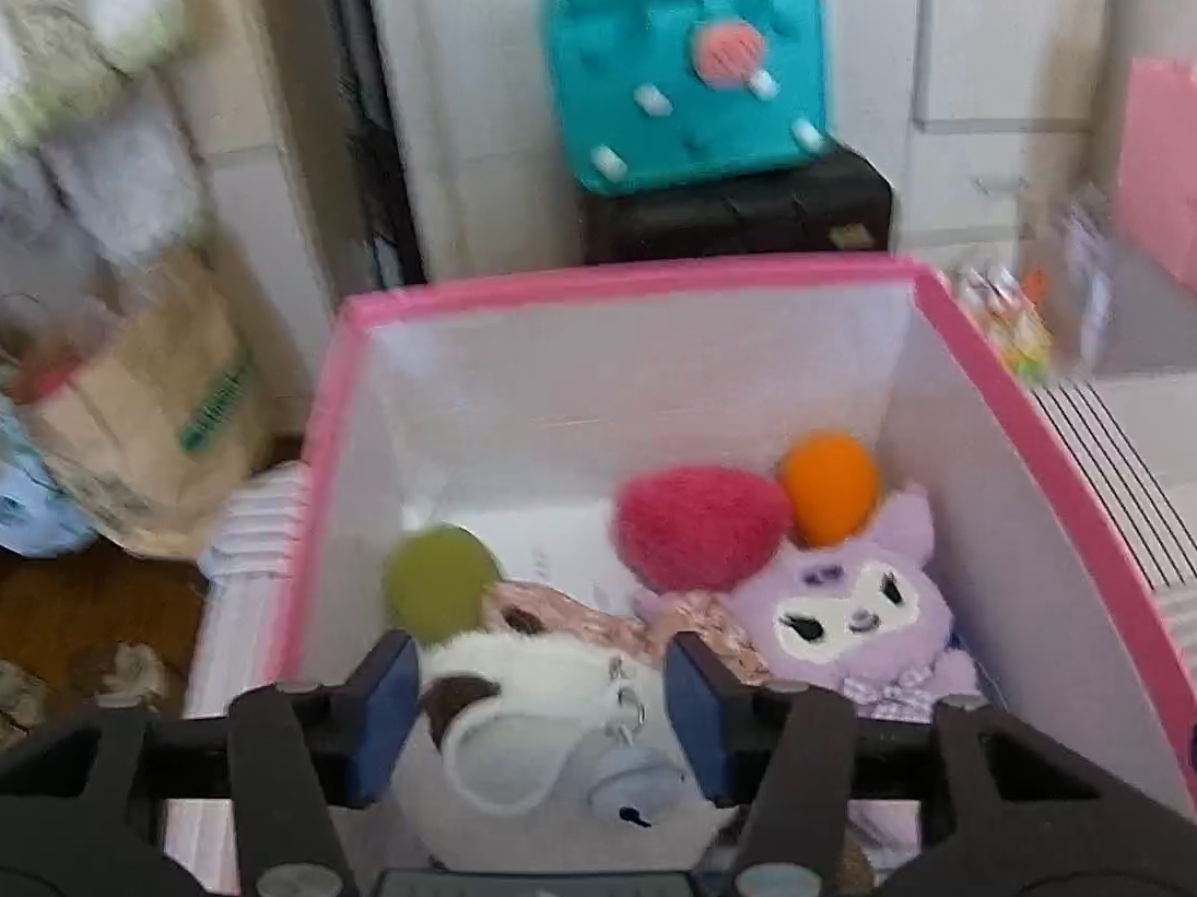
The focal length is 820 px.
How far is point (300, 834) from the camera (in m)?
0.069
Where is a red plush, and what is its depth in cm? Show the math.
Position in the image: (694, 518)
Edges: (612, 531), (790, 527)
Apparent size = √((790 − 612)² + (531 − 527)²) = 178 px
Actual size ≈ 6.7 cm
Distance from the camera = focal length × actual size ÷ apparent size = 820 × 6.7 ÷ 178 = 30.9 cm
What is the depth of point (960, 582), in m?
0.249
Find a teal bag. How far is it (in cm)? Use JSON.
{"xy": [682, 71], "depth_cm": 74.8}
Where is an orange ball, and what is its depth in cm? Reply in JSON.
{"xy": [831, 468], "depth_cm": 29.6}
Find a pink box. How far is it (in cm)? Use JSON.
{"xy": [1065, 464], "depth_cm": 18.8}
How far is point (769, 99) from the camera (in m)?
0.781
